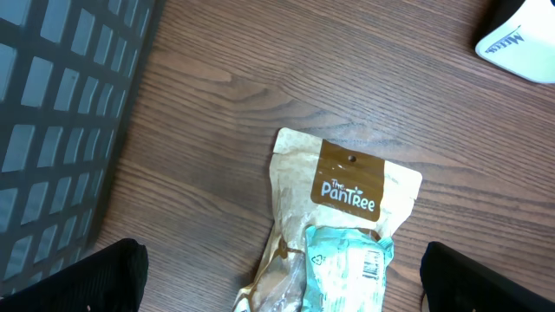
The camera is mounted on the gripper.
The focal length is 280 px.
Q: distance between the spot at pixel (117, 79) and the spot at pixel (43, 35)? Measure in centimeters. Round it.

about 8 cm

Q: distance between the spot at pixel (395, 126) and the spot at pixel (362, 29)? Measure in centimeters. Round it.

about 10 cm

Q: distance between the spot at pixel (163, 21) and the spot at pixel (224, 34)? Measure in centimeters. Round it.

about 6 cm

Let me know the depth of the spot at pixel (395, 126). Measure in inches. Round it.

about 11 in

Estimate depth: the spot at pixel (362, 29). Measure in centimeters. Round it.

about 28 cm

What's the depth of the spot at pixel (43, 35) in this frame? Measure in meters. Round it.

about 0.14 m

